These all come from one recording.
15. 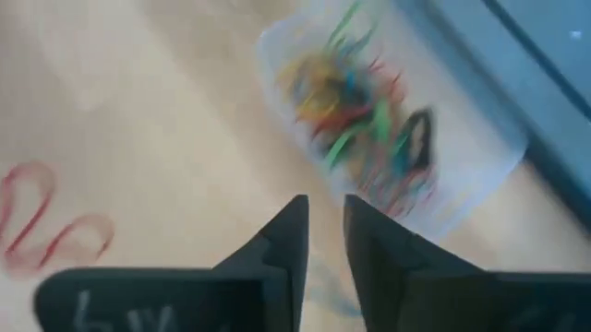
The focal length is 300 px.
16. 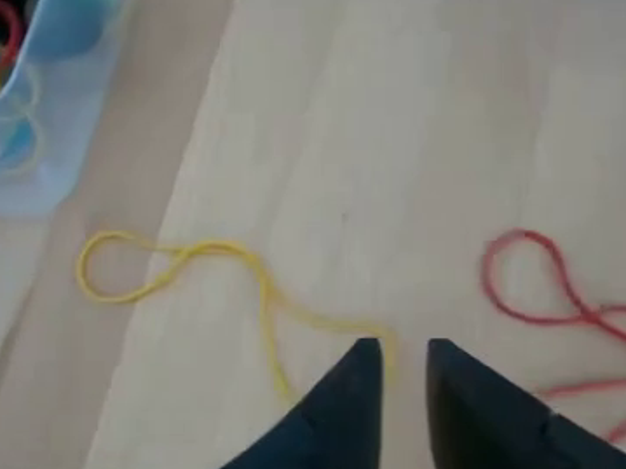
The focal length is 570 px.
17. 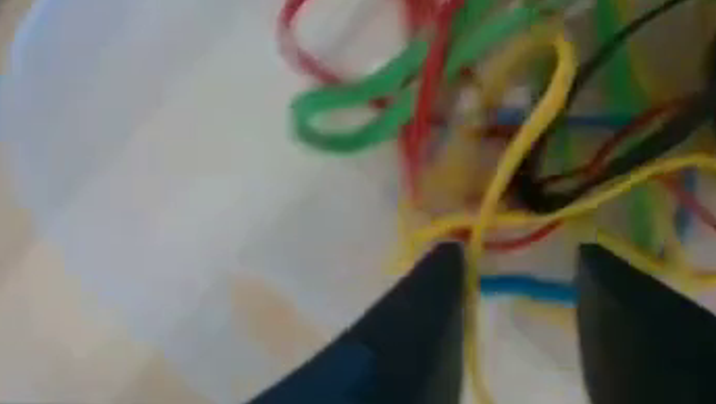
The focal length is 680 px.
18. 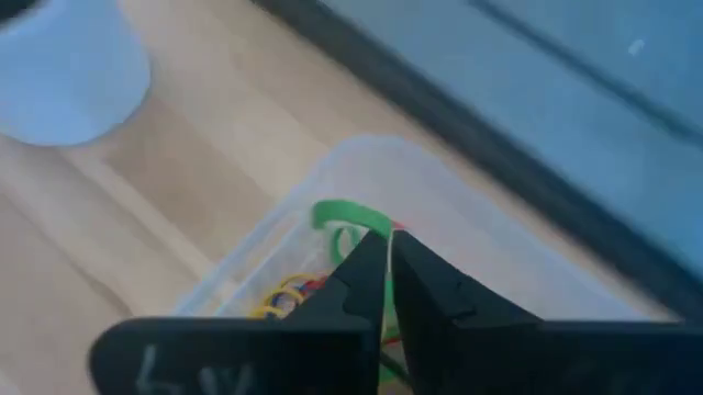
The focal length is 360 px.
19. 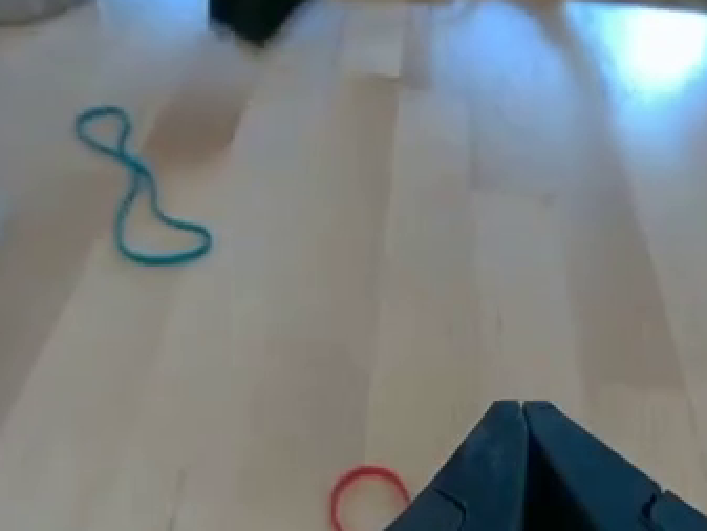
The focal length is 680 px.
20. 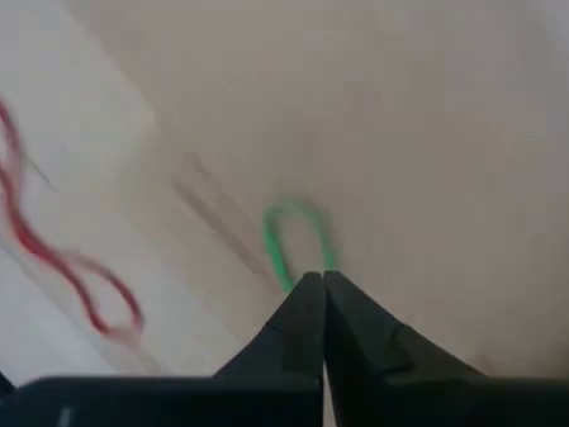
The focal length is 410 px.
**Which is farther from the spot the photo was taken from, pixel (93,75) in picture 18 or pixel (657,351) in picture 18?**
pixel (93,75) in picture 18

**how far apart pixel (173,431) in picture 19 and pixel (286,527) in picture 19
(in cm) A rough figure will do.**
approximately 6 centimetres

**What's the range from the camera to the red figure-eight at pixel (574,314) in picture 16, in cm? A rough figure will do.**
approximately 20 centimetres

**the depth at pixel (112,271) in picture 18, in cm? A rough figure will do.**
approximately 18 centimetres

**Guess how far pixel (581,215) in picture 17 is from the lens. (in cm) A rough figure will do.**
approximately 15 centimetres

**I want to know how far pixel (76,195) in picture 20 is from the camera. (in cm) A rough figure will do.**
approximately 20 centimetres

